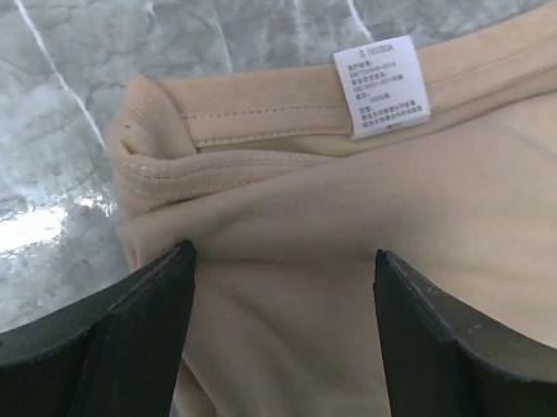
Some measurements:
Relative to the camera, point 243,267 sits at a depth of 159 mm.
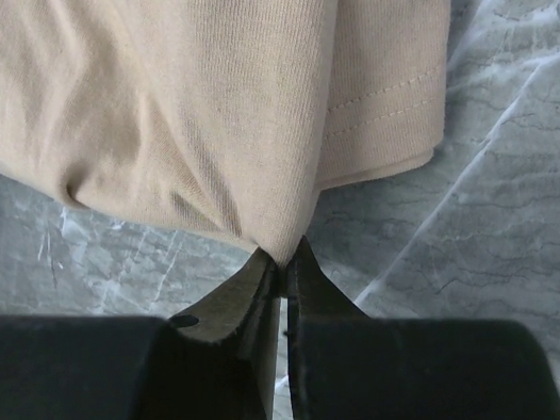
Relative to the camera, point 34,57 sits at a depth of 151 mm.
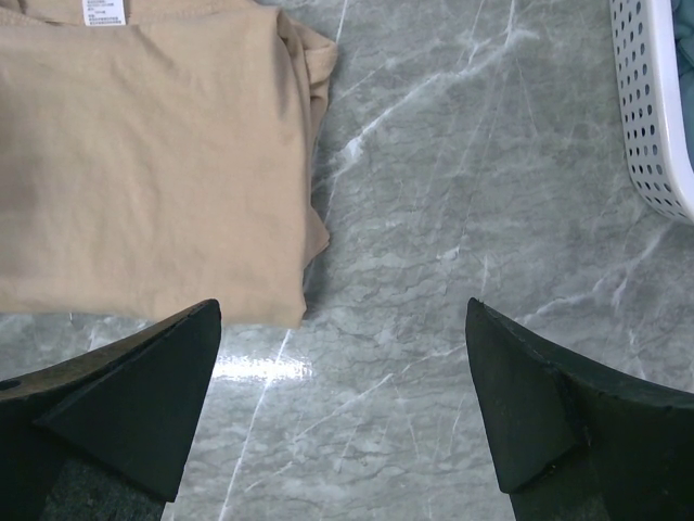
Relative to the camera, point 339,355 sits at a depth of 322 mm.
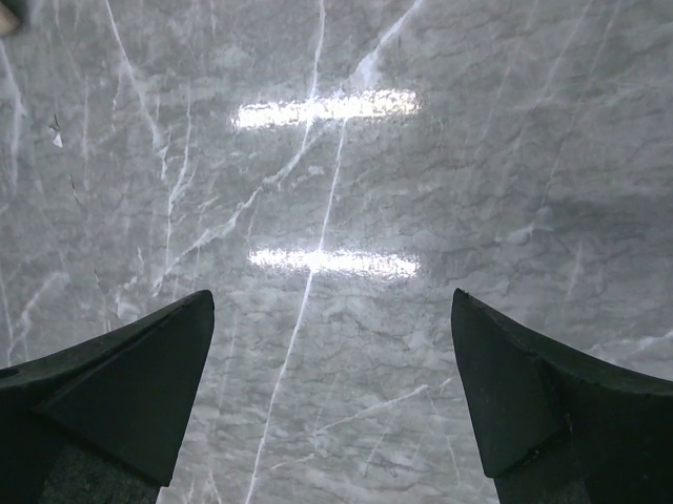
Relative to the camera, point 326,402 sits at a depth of 265 mm.
